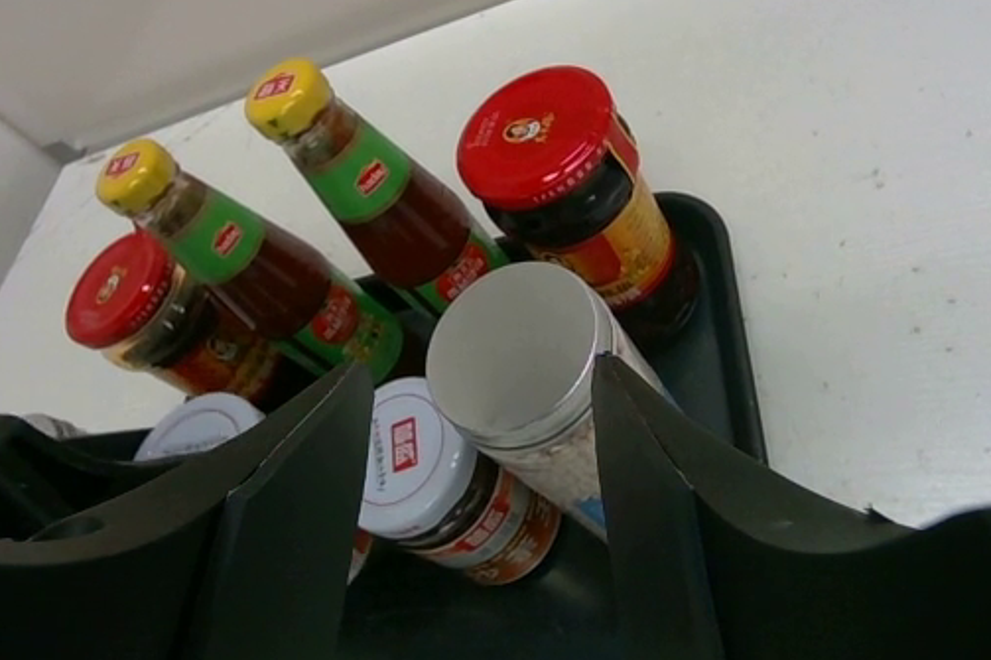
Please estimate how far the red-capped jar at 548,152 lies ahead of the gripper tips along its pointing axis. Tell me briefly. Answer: Estimated 13.8 cm.
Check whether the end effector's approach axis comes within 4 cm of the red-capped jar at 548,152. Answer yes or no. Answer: no
